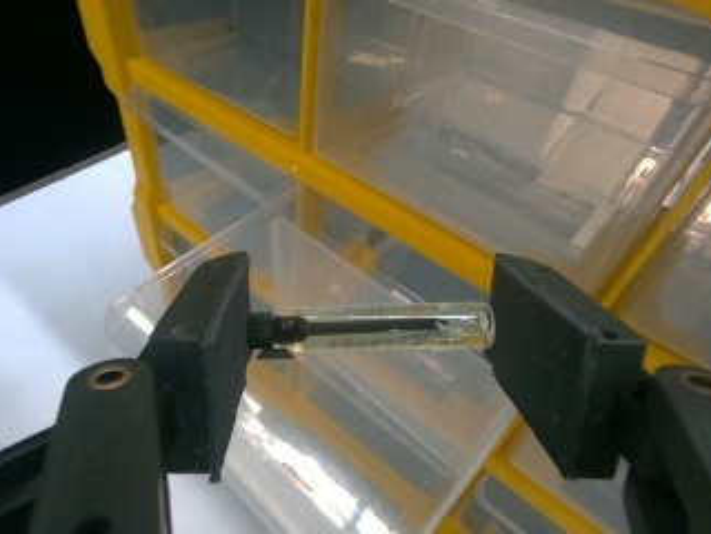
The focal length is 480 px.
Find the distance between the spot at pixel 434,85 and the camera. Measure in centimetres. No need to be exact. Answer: 15 cm
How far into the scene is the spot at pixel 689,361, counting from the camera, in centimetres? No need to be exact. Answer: 14 cm
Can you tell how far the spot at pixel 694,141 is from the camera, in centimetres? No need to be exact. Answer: 12 cm
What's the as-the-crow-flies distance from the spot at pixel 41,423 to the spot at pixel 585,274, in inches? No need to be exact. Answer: 14 in
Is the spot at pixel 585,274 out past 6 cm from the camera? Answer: Yes
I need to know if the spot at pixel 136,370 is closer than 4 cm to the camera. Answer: No
